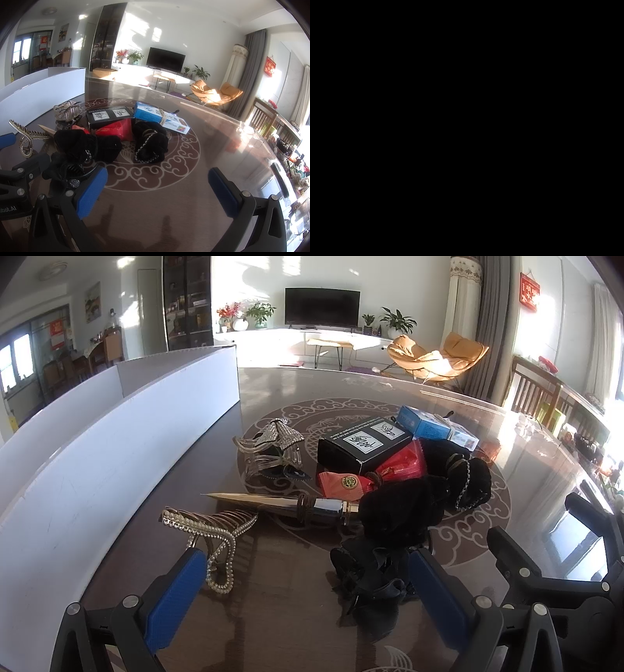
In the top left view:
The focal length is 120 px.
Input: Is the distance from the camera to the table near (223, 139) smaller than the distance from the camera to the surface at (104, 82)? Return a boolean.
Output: true
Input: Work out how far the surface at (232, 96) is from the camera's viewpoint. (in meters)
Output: 1.733
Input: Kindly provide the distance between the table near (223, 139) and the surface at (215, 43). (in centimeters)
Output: 300.3
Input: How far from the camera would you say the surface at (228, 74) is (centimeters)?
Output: 211.5
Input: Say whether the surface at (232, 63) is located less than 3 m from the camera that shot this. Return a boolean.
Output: true
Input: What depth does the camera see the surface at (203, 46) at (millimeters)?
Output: 2143
